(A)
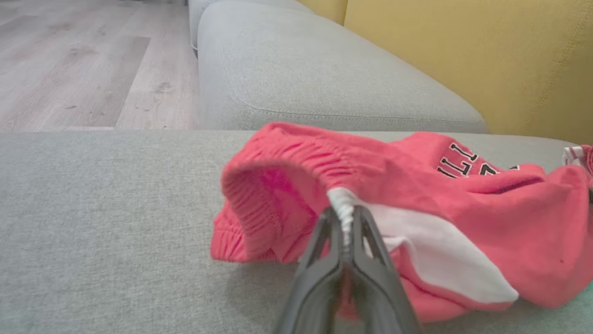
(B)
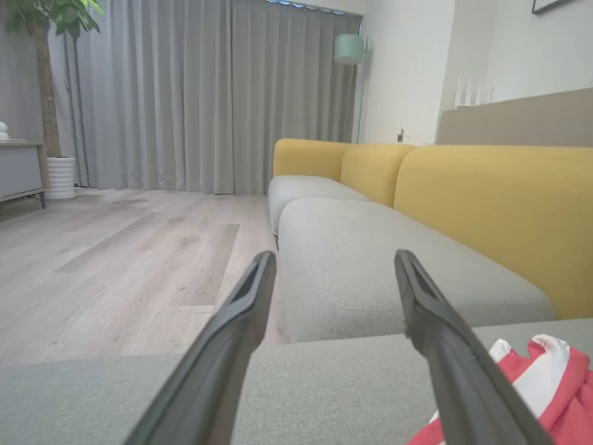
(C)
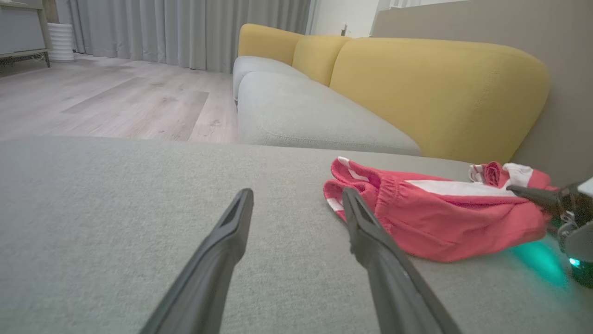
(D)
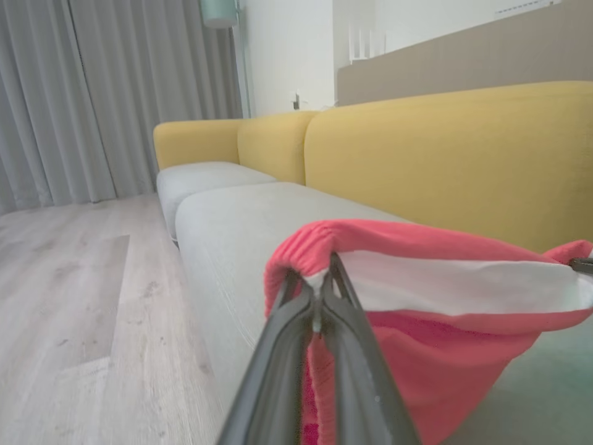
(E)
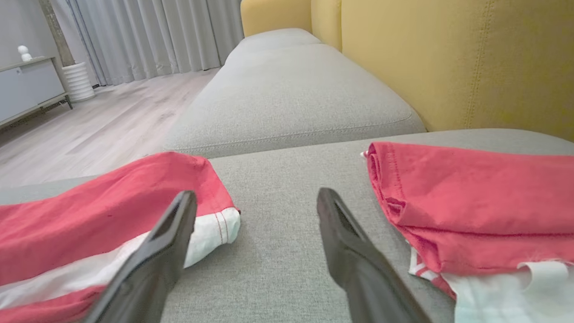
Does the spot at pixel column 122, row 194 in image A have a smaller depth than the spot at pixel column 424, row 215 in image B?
yes
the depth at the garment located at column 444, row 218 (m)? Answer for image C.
roughly 0.212 meters
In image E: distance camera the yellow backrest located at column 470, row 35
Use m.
roughly 0.500 meters
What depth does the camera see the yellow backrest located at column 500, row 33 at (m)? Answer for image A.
roughly 0.697 meters
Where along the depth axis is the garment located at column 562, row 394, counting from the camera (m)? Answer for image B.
roughly 0.231 meters
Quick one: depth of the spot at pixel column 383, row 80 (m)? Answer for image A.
roughly 0.660 meters
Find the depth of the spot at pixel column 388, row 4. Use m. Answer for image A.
roughly 1.163 meters
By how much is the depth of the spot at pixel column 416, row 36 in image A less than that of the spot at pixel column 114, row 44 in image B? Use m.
2.160 meters
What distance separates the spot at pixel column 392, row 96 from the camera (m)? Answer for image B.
roughly 2.409 meters
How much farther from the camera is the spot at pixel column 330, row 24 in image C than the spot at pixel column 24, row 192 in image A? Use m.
2.158 meters
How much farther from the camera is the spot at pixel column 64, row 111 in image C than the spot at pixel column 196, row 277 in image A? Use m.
1.032 meters
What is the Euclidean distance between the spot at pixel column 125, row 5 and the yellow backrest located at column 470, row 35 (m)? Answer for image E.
roughly 3.745 meters
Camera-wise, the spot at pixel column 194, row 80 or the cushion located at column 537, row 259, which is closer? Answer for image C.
the cushion located at column 537, row 259
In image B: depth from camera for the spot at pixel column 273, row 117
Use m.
roughly 3.449 meters
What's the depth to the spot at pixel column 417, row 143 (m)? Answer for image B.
roughly 1.980 meters
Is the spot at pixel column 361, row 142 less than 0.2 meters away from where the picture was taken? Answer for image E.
no
